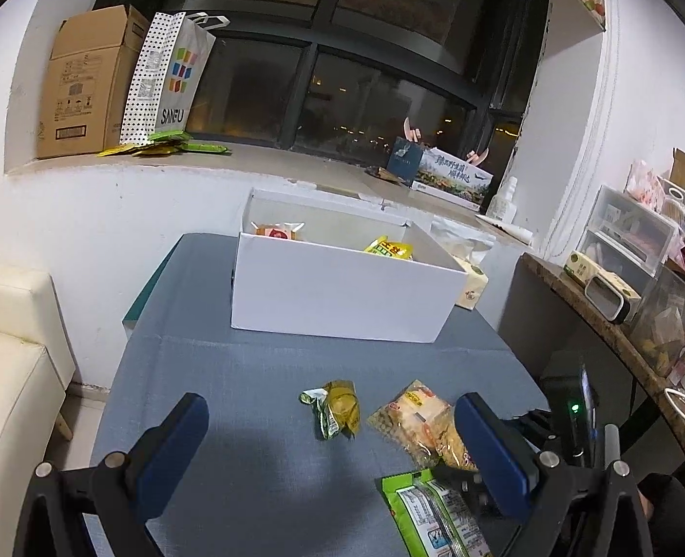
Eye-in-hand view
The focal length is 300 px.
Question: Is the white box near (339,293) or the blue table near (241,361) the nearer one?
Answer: Pretty sure it's the blue table.

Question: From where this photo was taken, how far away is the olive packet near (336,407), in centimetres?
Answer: Depth: 23.8cm.

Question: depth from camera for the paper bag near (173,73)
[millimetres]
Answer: About 585mm from the camera.

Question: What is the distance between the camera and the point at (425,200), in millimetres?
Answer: Maybe 783mm.

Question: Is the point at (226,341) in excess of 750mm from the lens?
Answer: no

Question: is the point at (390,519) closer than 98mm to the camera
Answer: no

